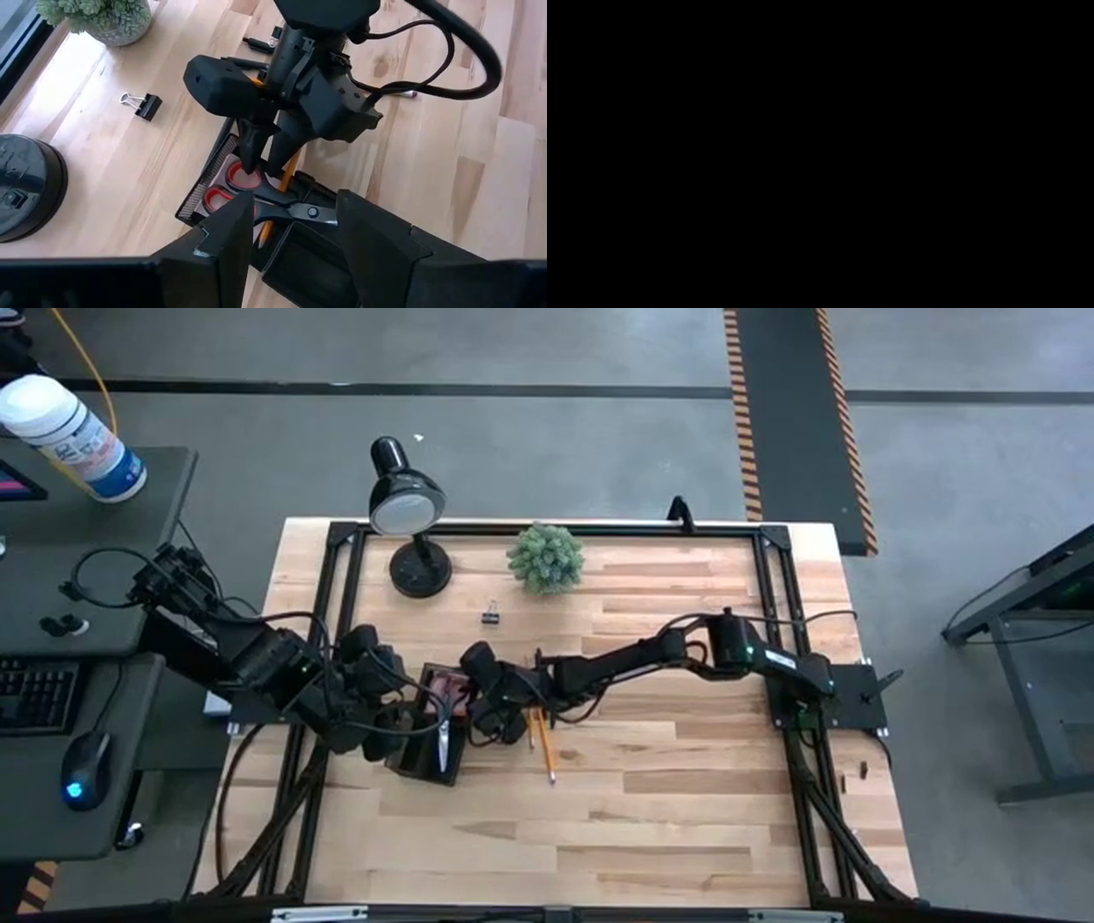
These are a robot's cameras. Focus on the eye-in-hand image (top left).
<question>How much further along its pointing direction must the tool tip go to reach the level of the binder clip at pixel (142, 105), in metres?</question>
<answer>0.258 m</answer>
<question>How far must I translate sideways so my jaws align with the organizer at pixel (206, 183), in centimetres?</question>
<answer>left: 8.2 cm</answer>
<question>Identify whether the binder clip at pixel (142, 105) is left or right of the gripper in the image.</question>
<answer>left</answer>
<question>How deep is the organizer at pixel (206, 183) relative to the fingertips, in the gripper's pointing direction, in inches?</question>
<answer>6.5 in</answer>
